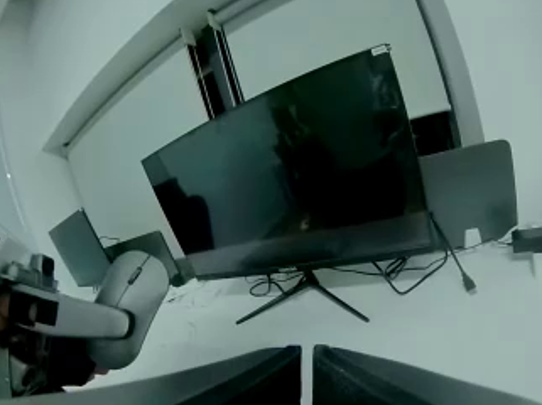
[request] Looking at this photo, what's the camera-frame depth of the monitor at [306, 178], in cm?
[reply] 45.9
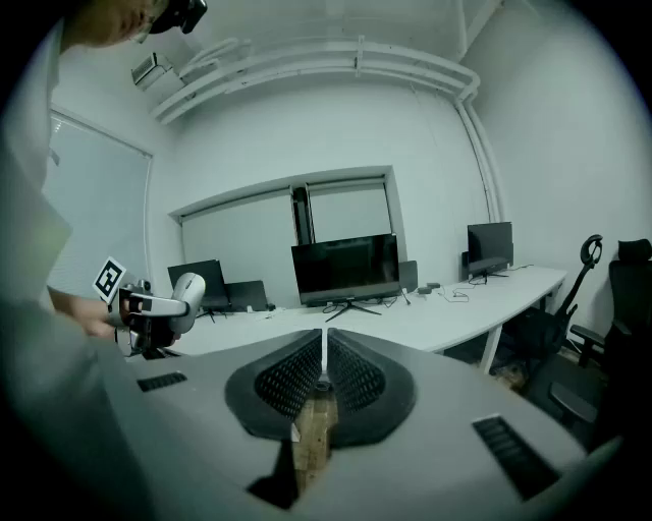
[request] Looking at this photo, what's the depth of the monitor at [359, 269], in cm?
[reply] 87.4
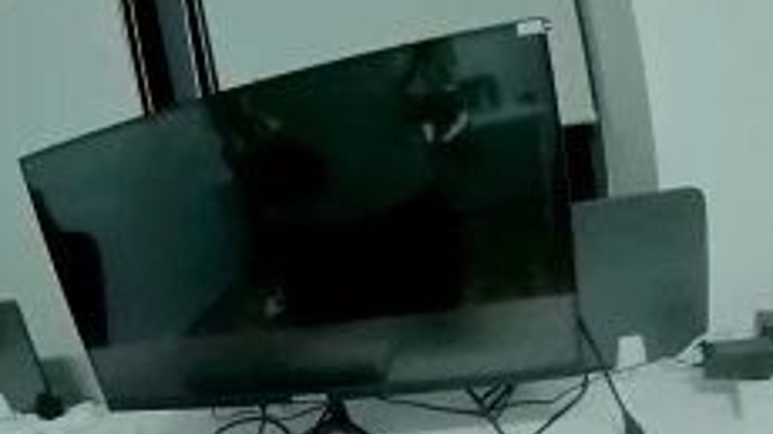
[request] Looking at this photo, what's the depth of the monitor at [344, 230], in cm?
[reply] 51.1
